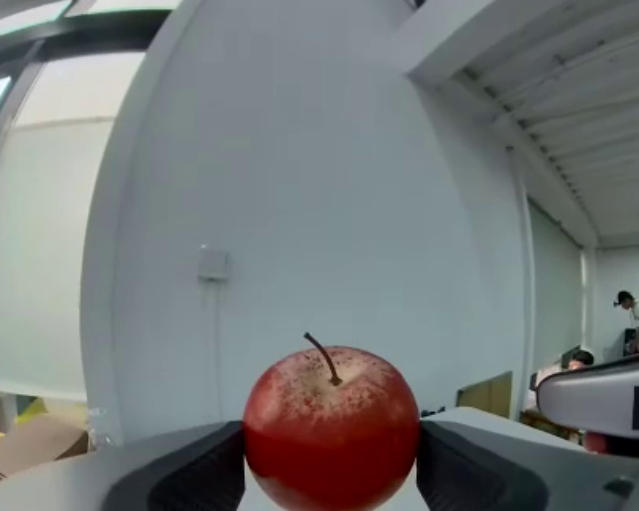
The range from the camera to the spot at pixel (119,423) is 0.42 meters.
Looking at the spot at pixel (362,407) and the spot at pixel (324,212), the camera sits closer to the spot at pixel (362,407).
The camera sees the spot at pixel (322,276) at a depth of 0.74 meters.
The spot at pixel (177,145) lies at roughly 0.64 meters from the camera.
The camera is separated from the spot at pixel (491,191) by 1.29 meters.
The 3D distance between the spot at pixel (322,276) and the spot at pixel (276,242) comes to 0.18 meters.
